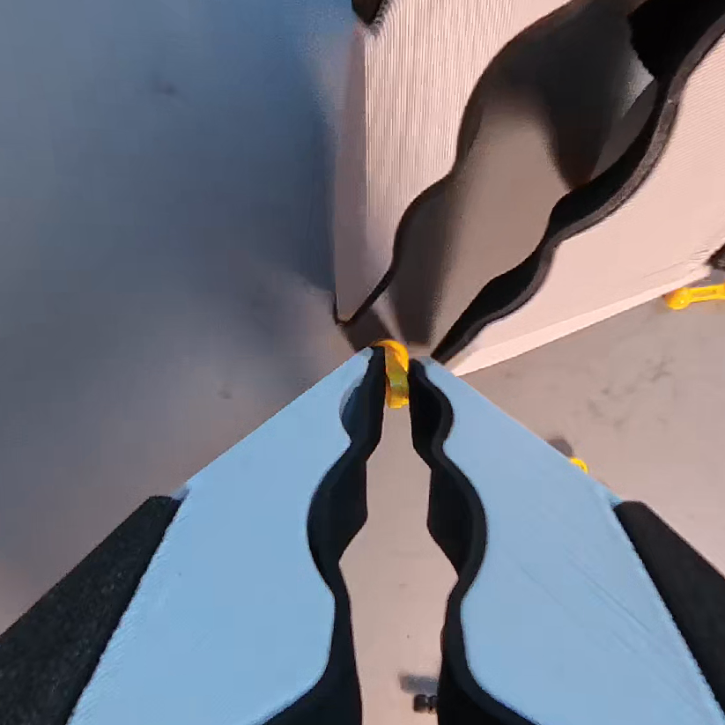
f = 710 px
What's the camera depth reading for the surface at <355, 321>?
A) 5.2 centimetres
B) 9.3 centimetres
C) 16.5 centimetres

C

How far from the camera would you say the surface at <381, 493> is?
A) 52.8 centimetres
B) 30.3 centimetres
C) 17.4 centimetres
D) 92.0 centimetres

C

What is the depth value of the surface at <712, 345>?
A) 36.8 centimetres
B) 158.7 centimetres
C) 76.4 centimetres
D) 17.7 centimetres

D

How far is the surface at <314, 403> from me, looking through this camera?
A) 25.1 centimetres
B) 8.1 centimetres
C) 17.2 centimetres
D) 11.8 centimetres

D

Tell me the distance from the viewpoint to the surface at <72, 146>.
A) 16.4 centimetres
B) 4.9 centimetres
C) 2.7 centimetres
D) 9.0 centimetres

A

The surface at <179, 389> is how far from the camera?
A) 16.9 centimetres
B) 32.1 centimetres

A

